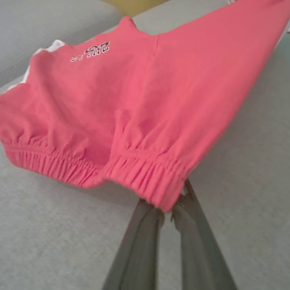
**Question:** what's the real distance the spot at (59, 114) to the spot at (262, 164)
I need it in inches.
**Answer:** Close to 6.8 inches.

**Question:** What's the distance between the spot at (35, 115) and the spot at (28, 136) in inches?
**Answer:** approx 0.9 inches

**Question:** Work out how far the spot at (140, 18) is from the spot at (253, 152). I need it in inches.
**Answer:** It's about 13.6 inches.

